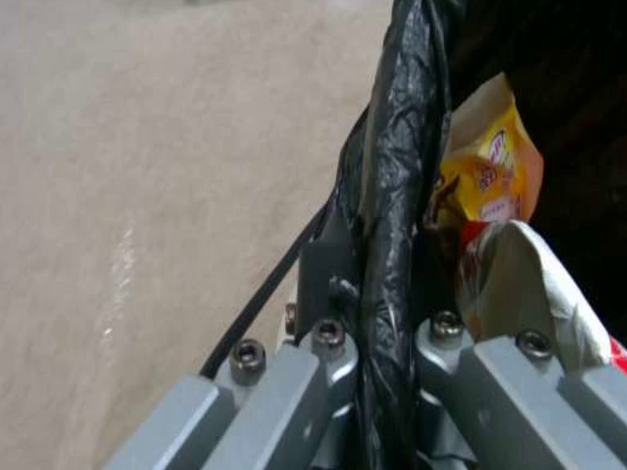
Prompt: At what distance from the camera does the point at [205, 259] appear, in centimeters?
Response: The distance between the lens and the point at [205, 259] is 54.8 centimetres.

Prompt: What is the Euclidean distance between the point at [265, 155] and the point at [205, 259], in centimeters?
Response: The distance separating the point at [265, 155] and the point at [205, 259] is roughly 16.0 centimetres.

Prompt: the point at [57, 309] further than 24 centimetres from cam
Yes or no?
Response: yes

Prompt: Quick one: how much further out is the point at [265, 155] than the point at [89, 400], in centimeters?
Response: The difference in camera distance, the point at [265, 155] minus the point at [89, 400], is 14.7 centimetres.

